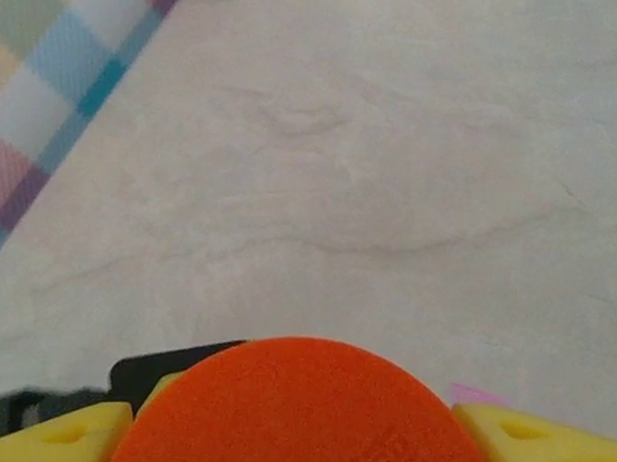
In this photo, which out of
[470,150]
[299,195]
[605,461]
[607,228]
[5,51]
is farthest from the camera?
[5,51]

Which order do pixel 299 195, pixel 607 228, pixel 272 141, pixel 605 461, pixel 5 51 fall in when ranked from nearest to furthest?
1. pixel 605 461
2. pixel 607 228
3. pixel 299 195
4. pixel 272 141
5. pixel 5 51

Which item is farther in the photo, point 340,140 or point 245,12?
point 245,12

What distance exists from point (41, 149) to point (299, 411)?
728 mm

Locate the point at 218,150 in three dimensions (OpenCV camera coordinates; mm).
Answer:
(-86, -77, 559)

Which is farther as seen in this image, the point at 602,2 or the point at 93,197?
the point at 93,197

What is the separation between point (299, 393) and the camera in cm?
7.7

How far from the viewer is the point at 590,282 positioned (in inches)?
14.34

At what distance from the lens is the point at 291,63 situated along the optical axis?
0.57 meters

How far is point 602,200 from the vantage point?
385 millimetres

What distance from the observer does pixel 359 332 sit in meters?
0.41

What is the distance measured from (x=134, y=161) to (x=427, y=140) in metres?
0.31

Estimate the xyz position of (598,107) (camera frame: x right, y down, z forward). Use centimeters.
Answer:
(20.1, -8.6, 41.7)

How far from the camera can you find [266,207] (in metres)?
0.50

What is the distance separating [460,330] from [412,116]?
0.610ft

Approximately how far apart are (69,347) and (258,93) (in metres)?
0.29

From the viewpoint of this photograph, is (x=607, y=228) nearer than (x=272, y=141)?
Yes

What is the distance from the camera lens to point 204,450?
0.07m

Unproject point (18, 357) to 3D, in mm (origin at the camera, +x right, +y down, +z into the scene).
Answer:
(-271, 119, 538)

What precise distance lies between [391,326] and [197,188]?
0.24m

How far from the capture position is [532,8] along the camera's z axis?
1.584ft

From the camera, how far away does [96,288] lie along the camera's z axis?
537 millimetres
